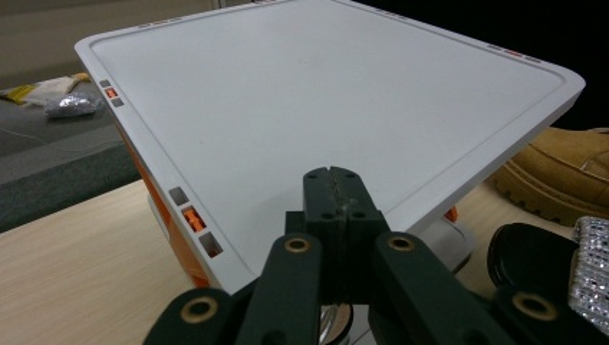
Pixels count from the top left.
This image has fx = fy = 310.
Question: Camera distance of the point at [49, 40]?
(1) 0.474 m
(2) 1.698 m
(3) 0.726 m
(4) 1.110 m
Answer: (4)

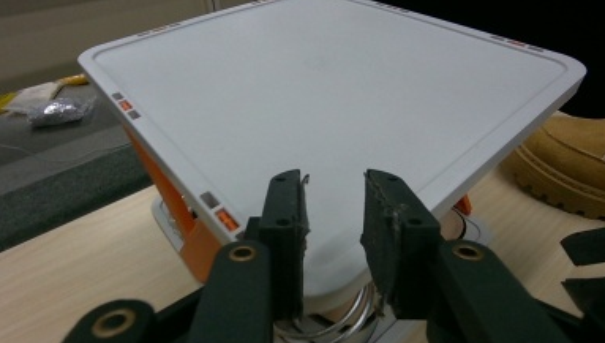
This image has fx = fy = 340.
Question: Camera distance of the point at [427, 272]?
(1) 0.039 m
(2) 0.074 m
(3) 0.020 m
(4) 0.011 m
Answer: (2)

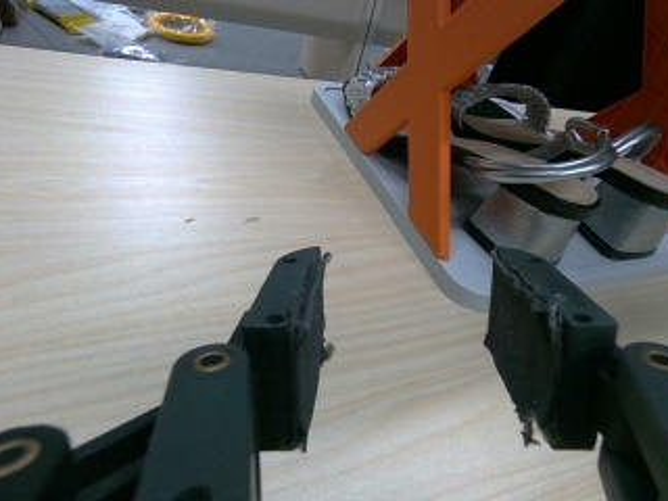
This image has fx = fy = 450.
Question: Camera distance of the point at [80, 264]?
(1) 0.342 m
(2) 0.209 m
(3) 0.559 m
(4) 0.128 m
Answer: (2)

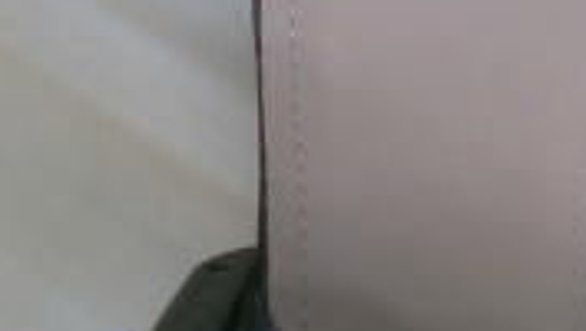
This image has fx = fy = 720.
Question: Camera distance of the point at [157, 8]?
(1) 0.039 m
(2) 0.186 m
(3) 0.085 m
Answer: (2)

